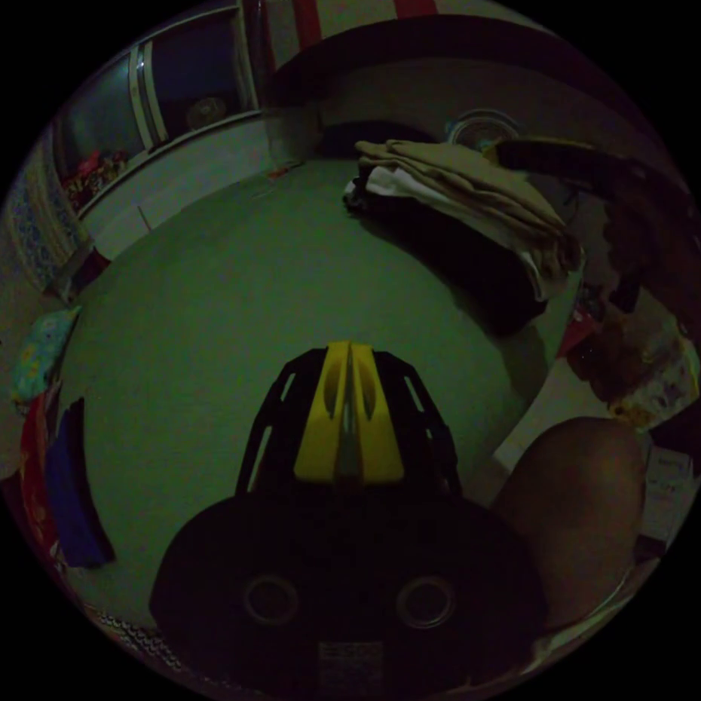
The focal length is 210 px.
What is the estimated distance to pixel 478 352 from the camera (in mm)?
277

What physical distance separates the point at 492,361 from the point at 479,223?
20.7 cm

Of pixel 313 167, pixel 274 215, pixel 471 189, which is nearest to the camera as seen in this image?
pixel 471 189

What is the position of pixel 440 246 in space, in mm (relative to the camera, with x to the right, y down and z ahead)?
(159, -186, 334)

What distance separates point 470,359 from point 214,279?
537 mm

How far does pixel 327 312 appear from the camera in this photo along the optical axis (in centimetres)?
32.9

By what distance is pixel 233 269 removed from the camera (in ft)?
1.406

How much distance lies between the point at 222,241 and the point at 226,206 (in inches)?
18.34

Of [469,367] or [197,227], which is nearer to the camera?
[469,367]

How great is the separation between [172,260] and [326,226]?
0.537 metres

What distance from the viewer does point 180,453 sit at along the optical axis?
0.229 meters

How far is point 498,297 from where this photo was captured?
0.270m

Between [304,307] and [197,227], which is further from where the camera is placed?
[197,227]

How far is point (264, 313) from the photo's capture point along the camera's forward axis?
0.342 meters

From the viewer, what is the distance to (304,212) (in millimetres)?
563

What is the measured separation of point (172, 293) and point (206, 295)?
14.6 centimetres

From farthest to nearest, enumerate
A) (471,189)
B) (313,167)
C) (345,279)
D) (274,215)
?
(313,167) > (274,215) > (345,279) > (471,189)

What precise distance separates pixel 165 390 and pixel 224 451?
174 millimetres

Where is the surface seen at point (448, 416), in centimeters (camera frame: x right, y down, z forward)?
(12.0, 8.0, 23.7)

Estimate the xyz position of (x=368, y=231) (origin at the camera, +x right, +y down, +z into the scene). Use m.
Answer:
(0.042, -0.277, 0.452)

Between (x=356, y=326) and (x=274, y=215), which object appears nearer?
(x=356, y=326)

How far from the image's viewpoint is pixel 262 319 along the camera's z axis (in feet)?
1.099

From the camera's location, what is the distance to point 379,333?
0.301 m
